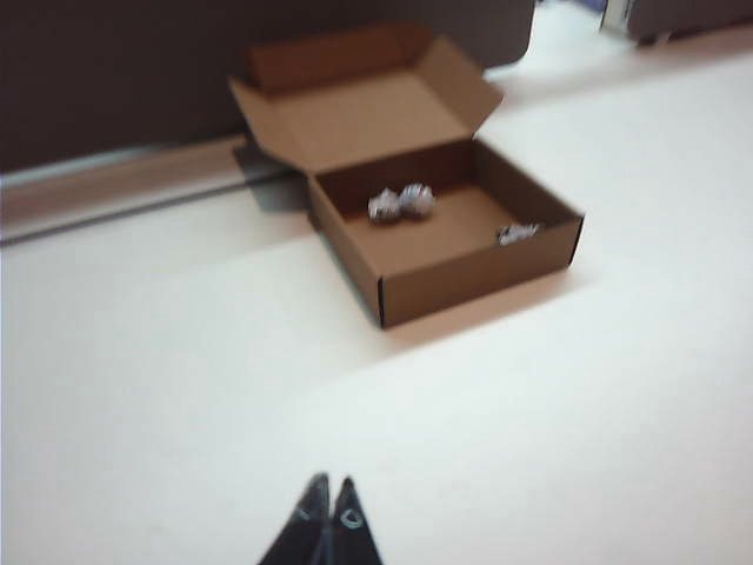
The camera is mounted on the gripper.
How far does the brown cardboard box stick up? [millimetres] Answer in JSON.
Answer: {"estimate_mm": 112}
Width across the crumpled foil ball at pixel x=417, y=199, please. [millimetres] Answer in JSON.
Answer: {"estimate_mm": 39}
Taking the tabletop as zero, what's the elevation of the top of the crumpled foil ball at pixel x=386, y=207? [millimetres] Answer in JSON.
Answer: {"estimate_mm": 27}
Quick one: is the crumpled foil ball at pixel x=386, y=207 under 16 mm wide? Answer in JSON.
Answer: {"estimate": false}
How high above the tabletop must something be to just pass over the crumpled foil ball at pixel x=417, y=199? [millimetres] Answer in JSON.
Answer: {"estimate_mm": 31}
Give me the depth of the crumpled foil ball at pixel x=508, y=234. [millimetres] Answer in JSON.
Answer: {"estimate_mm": 540}
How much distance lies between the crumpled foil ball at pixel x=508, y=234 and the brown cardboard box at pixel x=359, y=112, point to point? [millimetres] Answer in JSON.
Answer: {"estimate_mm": 250}
